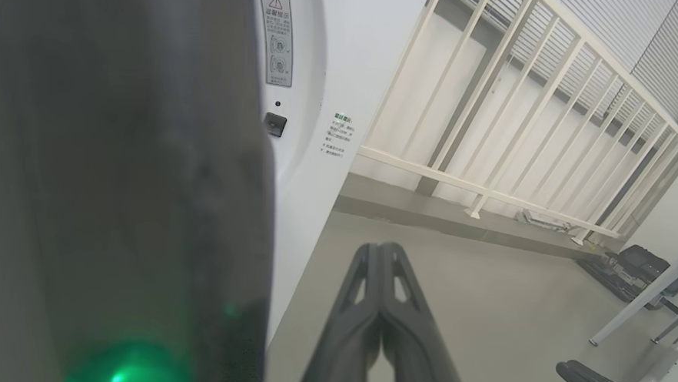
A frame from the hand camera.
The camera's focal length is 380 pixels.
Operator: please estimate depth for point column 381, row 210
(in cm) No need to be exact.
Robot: Around 135 centimetres.
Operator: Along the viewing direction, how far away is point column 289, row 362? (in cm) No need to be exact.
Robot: Around 69 centimetres.
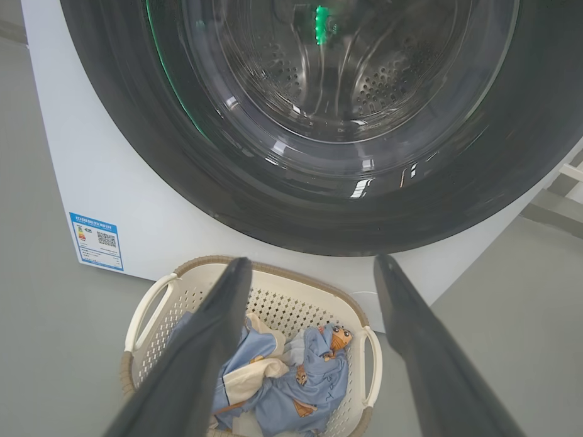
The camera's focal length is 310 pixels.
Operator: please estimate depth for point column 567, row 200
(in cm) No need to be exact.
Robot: Around 118 centimetres.
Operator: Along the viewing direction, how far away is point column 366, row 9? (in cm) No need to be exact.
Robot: Around 28 centimetres.
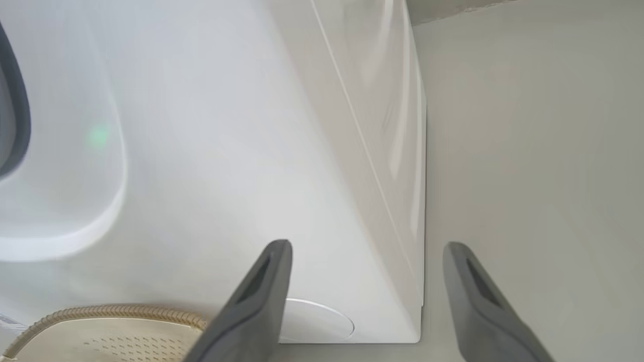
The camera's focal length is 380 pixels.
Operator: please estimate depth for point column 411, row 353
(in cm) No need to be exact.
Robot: Around 37 centimetres.
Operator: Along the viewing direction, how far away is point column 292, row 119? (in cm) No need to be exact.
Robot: Around 18 centimetres.
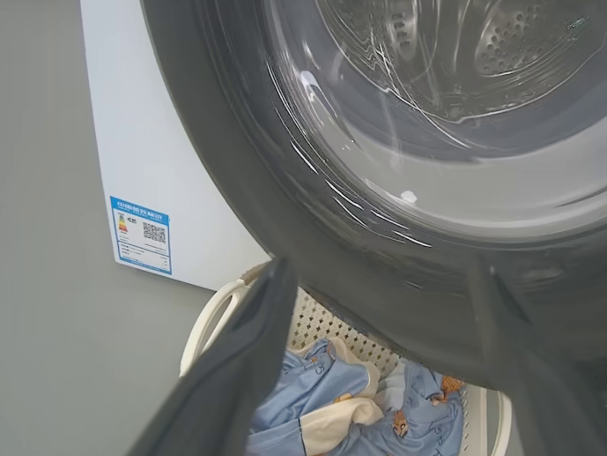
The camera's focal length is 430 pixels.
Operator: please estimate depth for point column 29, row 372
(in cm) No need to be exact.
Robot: Around 51 centimetres.
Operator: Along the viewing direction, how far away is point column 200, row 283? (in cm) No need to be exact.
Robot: Around 58 centimetres.
